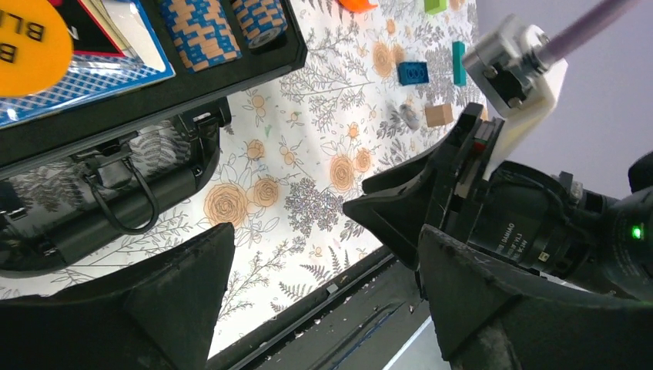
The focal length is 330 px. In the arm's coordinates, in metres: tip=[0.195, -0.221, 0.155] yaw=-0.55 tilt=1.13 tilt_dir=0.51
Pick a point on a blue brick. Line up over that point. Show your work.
Blue brick: at (411, 69)
Spot straight below the gripper: (186, 218)
Gap right in the image ≈ 0.308 m
Gap up in the image ≈ 0.199 m
Image right, in the arm's axes = (cos(yaw), sin(yaw)) = (cos(-0.55), sin(-0.55)) = (0.853, -0.523)
Image up, in the arm's axes = (-sin(yaw), cos(yaw)) = (0.523, 0.853)
Move = gap right × image right + gap up × image up = 0.308 × (0.853, -0.523) + 0.199 × (0.523, 0.853) = (0.367, 0.009) m
Goal = tip + move = (0.195, -0.221) + (0.367, 0.009) = (0.562, -0.212) m
Length of the move = √(0.367² + 0.009²) = 0.367 m
Lined up already (within 0.02 m)? 0.367 ≥ 0.02, so no
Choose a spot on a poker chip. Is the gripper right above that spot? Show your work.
Poker chip: at (195, 19)
Spot straight below the gripper: (186, 218)
Gap right in the image ≈ -0.026 m (measured parallel to the ground, though from here the point appears right of the landing spot)
Gap up in the image ≈ 0.117 m
Image right, in the arm's axes = (cos(yaw), sin(yaw)) = (cos(-0.55), sin(-0.55)) = (0.853, -0.523)
Image up, in the arm's axes = (-sin(yaw), cos(yaw)) = (0.523, 0.853)
Move = gap right × image right + gap up × image up = -0.026 × (0.853, -0.523) + 0.117 × (0.523, 0.853) = (0.039, 0.113) m
Goal = tip + move = (0.195, -0.221) + (0.039, 0.113) = (0.234, -0.108) m
Length of the move = √(0.039² + 0.113²) = 0.120 m
Lined up (within 0.02 m)? 0.120 ≥ 0.02, so no
